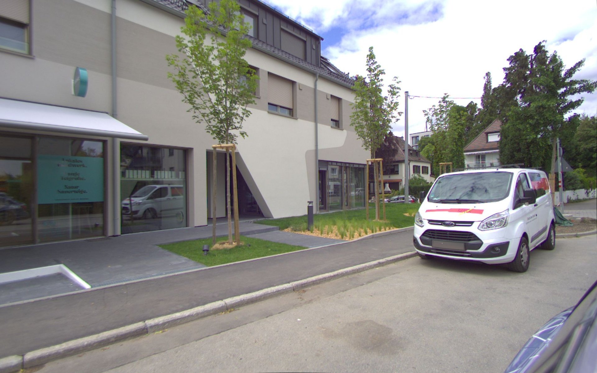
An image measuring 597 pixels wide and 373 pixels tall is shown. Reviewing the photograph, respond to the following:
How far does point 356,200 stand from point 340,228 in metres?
14.8

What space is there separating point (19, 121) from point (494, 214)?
8391 millimetres

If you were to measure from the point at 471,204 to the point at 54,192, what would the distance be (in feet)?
32.1

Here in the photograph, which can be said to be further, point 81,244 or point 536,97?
point 536,97

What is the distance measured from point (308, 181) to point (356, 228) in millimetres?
5600

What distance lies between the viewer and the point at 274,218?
12.0 m

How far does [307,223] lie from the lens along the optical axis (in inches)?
421

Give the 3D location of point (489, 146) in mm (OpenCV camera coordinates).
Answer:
(27189, -4817, 42977)

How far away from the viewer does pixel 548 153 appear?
966 inches

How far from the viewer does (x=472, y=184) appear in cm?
746

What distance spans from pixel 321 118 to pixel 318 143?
1255 millimetres

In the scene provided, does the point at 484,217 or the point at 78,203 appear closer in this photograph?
the point at 484,217

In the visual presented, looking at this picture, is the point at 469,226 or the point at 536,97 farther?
the point at 536,97

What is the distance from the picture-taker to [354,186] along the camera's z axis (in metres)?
19.6

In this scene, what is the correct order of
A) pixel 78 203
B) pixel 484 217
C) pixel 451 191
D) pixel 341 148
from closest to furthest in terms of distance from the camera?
pixel 484 217 < pixel 451 191 < pixel 78 203 < pixel 341 148

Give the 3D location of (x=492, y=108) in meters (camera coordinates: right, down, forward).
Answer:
(43.46, -15.76, 67.96)

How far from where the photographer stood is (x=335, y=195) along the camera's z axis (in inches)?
671

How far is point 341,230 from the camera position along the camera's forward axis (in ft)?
30.7

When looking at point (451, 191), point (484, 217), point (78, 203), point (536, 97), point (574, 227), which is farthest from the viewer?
point (536, 97)

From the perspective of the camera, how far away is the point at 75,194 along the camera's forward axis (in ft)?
27.2

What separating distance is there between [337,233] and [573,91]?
32.3ft

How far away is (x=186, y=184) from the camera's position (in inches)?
427

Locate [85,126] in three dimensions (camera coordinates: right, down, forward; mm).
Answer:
(-4226, -1104, 6242)
